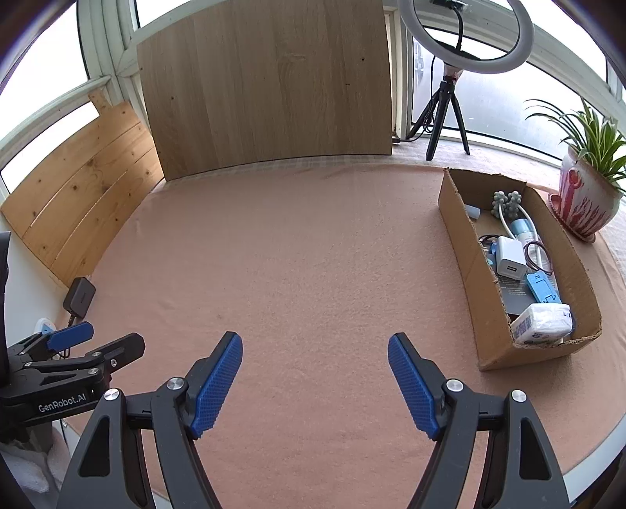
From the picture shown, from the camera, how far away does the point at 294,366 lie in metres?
0.206

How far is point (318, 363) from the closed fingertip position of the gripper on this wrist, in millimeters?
89

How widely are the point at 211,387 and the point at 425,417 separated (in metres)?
0.074

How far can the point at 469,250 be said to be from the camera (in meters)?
0.211

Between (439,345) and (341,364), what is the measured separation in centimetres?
9.5

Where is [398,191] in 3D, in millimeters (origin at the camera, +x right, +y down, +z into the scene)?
(132, -125, 347)

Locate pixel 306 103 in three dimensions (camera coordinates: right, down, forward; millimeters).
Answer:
(-14, -321, 379)

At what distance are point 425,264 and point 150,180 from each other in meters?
0.640

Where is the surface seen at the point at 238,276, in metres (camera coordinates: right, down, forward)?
(-0.091, 0.006, 0.280)

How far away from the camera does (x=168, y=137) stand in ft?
1.396

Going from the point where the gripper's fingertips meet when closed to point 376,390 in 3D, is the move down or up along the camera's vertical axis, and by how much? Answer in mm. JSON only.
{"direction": "down", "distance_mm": 65}

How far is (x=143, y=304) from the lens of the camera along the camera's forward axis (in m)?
0.269

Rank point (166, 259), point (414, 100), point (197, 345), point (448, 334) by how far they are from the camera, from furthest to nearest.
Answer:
point (414, 100) > point (166, 259) > point (197, 345) > point (448, 334)

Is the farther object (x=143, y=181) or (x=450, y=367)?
(x=143, y=181)

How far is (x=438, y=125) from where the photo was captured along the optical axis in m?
0.367

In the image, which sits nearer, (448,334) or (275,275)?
(448,334)

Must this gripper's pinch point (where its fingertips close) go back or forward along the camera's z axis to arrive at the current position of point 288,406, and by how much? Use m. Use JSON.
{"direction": "forward", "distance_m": 0.054}

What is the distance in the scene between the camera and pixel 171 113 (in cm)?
38.5

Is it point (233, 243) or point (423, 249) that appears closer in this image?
point (423, 249)

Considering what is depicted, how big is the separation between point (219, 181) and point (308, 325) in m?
0.367

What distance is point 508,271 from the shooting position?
0.644 ft

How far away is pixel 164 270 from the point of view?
0.994 feet

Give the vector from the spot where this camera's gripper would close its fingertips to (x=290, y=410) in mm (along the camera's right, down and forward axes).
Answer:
(-21, 82, 52)

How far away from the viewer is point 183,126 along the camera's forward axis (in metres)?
0.410

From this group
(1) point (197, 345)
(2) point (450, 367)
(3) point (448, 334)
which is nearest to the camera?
(2) point (450, 367)

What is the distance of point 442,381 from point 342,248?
0.228 meters

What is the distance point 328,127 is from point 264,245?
0.933 ft
